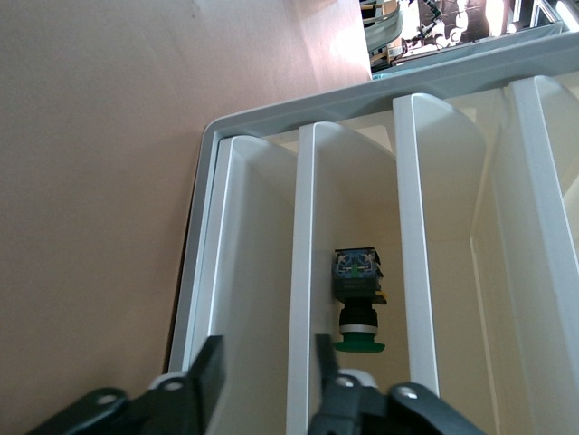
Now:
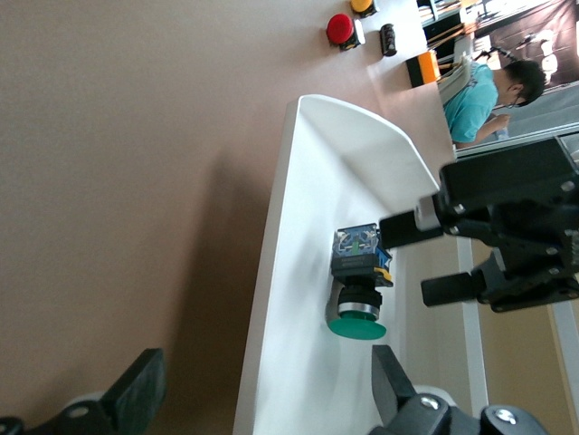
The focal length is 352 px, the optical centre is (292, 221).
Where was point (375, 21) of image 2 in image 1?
out of view
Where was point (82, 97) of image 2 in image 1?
out of view
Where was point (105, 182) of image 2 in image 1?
out of view
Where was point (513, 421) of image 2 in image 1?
on the gripper
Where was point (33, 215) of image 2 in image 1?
out of view
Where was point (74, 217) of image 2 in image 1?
out of view
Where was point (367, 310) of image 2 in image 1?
moved
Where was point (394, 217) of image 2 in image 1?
moved
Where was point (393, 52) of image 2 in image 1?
out of view
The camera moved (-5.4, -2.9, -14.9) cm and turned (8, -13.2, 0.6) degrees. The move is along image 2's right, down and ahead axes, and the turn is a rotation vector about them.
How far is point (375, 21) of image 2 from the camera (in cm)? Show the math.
In image 1: out of view, so can't triangulate
Depth ≈ 76.4 cm
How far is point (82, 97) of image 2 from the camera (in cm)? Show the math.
In image 1: out of view, so can't triangulate
Depth ≈ 20.6 cm
